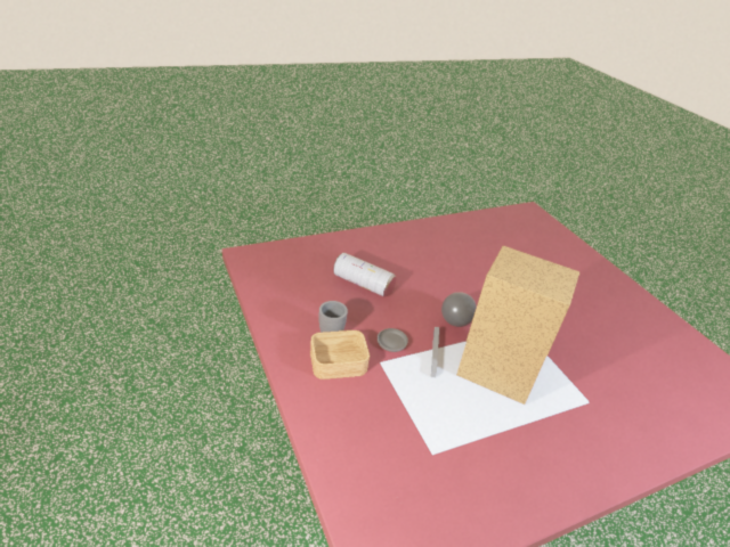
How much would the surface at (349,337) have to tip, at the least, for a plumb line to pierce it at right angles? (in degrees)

88

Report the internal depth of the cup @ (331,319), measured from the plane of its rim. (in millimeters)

58

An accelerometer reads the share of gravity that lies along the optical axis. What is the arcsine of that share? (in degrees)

37

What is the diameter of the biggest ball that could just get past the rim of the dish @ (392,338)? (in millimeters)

56

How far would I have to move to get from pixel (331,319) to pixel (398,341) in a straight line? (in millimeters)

149

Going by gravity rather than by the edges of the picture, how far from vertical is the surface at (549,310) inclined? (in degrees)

0

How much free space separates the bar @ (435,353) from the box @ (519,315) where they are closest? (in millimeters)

38

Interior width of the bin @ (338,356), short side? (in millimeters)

76

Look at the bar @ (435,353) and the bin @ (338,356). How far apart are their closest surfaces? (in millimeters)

118

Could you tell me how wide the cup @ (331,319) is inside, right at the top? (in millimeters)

45

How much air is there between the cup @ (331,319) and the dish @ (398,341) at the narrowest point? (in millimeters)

67

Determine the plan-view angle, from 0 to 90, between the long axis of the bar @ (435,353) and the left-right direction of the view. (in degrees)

81

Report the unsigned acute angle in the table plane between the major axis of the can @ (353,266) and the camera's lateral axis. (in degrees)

30

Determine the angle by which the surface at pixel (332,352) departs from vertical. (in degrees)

90

